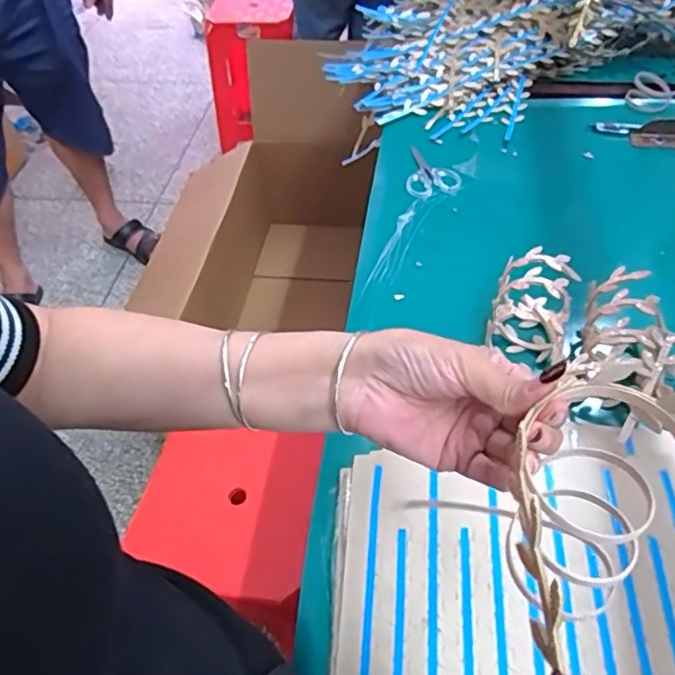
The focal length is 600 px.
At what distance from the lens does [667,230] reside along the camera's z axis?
0.70 metres

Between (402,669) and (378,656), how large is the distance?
0.02m

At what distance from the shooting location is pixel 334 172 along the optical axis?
1.78 meters

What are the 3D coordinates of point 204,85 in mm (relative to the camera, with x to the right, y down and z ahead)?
(-543, -1043, 2576)

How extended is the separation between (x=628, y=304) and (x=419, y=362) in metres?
0.34

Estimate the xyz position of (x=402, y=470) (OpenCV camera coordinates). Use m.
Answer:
(0.056, 0.112, 0.502)

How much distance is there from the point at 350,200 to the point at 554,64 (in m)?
0.92

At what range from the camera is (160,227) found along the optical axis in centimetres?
200.1

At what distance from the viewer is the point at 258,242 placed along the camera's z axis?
6.355 ft

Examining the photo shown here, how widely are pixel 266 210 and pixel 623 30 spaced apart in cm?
116.0

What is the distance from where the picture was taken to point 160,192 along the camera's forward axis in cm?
217.0

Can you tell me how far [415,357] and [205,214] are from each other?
1743mm

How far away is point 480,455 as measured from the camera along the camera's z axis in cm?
30.7

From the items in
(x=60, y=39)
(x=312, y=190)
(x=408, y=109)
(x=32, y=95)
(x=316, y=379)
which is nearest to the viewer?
(x=316, y=379)

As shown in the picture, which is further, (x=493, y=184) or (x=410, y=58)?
(x=410, y=58)

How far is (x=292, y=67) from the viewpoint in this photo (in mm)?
1886

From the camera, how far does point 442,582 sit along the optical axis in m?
0.42

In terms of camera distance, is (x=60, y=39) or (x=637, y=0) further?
(x=60, y=39)

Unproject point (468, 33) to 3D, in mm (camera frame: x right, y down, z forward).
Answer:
(213, -489, 968)

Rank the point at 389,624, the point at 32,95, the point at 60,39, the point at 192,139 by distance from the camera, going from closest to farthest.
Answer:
the point at 389,624, the point at 60,39, the point at 32,95, the point at 192,139

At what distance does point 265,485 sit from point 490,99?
2.180ft

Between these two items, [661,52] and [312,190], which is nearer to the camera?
[661,52]

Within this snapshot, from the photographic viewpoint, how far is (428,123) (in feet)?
2.92
